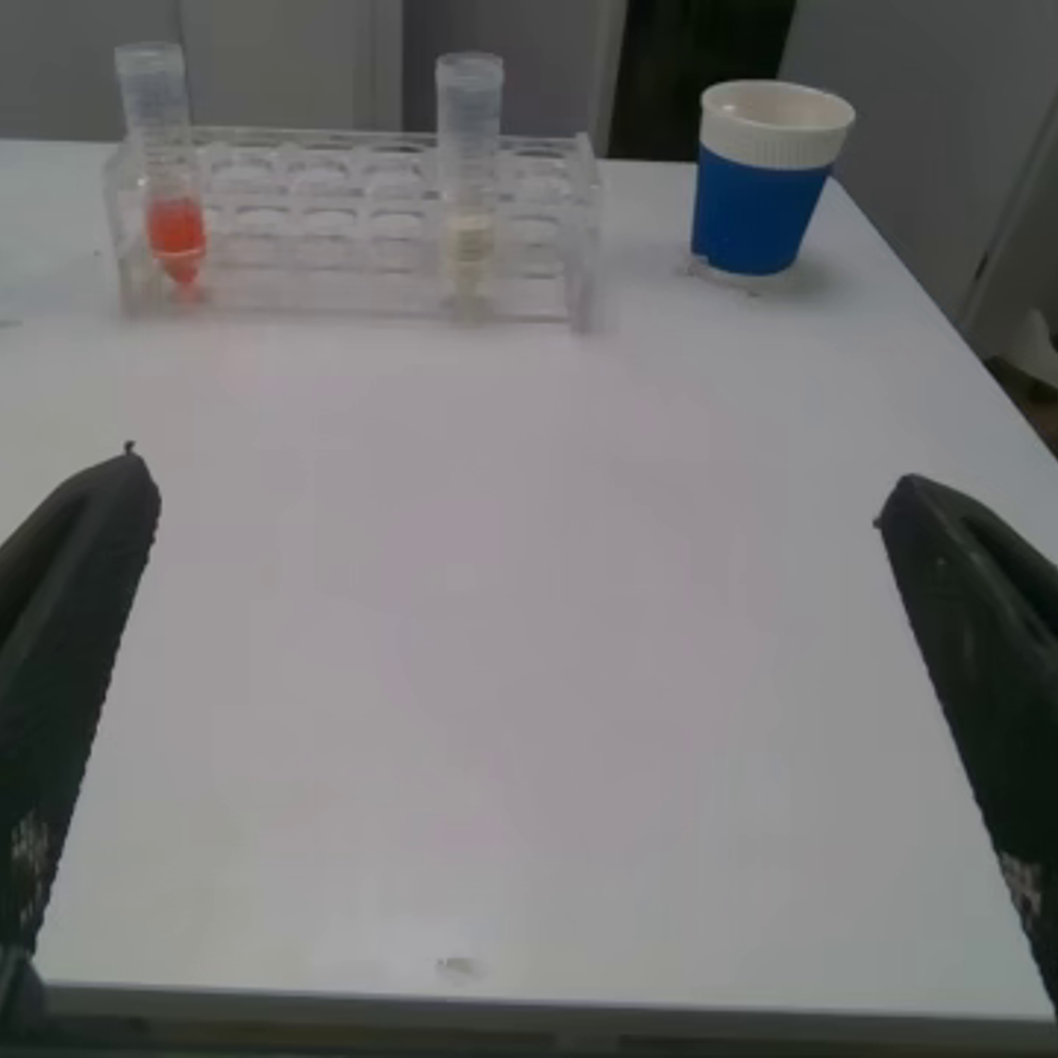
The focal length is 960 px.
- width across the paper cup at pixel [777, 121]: 66 mm
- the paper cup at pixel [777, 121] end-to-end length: 100 mm
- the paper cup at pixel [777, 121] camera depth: 511 mm
